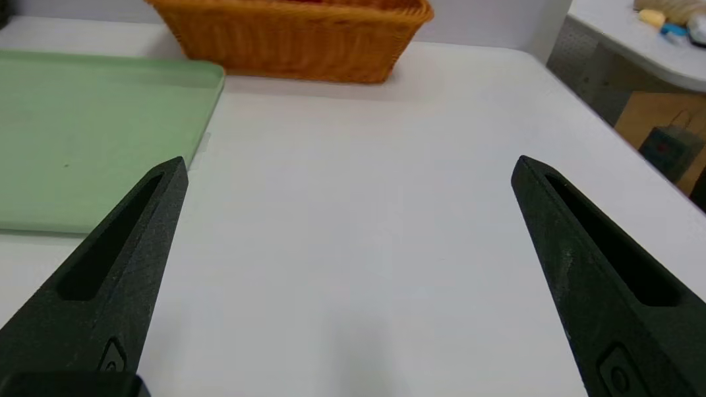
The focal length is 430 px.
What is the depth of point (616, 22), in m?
0.804
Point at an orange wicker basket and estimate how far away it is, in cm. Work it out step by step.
Pixel: (335, 39)
Opposite edges: (158, 12), (416, 31)
Size in pixels = sqrt((416 - 158)^2 + (31 - 12)^2) = 259 px
True size ≈ 25.5 cm
Distance = focal length * true size / size in pixels = 430 * 25.5 / 259 = 42.3 cm
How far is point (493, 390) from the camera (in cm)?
20.7
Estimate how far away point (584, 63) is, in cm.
102.7
